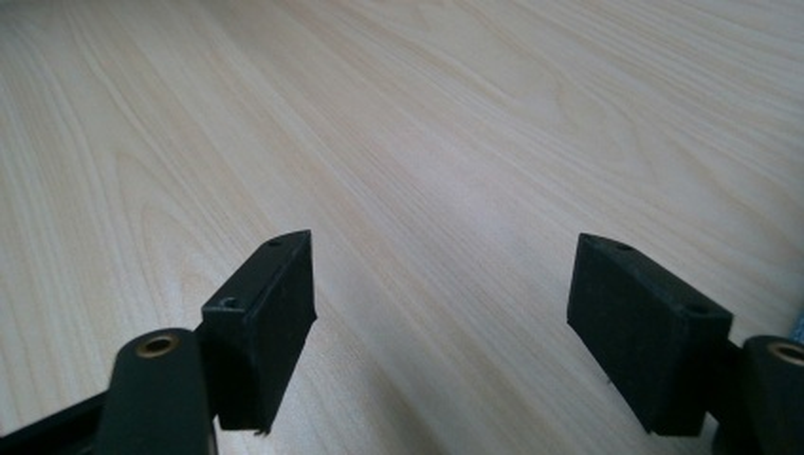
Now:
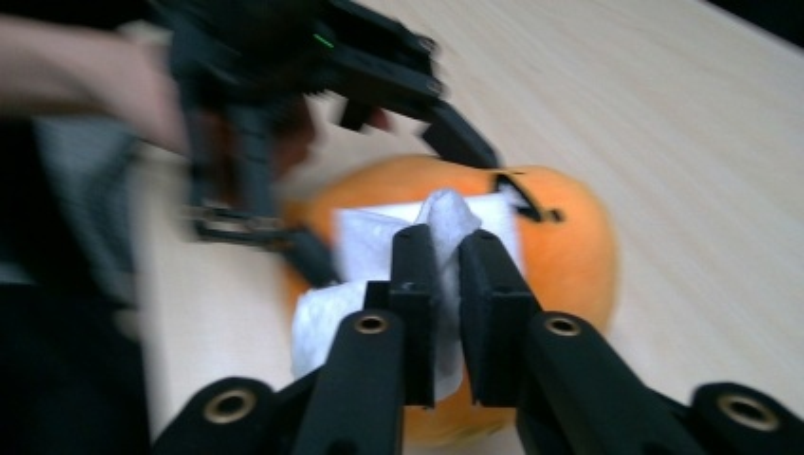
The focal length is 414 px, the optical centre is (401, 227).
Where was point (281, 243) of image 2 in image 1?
moved
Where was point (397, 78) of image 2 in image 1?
out of view
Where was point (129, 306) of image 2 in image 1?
out of view
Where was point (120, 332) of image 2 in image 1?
out of view
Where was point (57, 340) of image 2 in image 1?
out of view
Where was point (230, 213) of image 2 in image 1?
out of view
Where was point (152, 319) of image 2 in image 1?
out of view
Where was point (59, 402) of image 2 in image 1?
out of view
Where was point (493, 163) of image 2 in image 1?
moved
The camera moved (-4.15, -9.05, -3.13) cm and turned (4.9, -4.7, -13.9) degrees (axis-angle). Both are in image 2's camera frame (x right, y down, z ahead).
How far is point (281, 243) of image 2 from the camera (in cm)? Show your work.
Match in image 1: it moved, so can't triangulate
Depth ≈ 14.1 cm
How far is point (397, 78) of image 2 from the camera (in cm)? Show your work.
Match in image 1: out of view, so can't triangulate
Depth ≈ 17.5 cm
